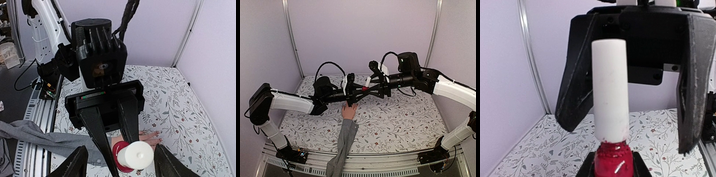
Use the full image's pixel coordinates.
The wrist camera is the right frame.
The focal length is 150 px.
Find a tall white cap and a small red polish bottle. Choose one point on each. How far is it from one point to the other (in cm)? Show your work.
Tall white cap: pixel (610, 93), depth ≈ 6.1 cm
Small red polish bottle: pixel (612, 165), depth ≈ 6.0 cm
Difference across the image ≈ 3.3 cm
Depth difference = 6.1 - 6.0 = 0.1 cm
Straight-line distance = √(difference across the image² + depth difference²) = √(3.3² + 0.1²) = 3.3 cm
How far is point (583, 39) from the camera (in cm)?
8.9
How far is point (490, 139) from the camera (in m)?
0.42
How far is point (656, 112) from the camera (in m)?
0.64
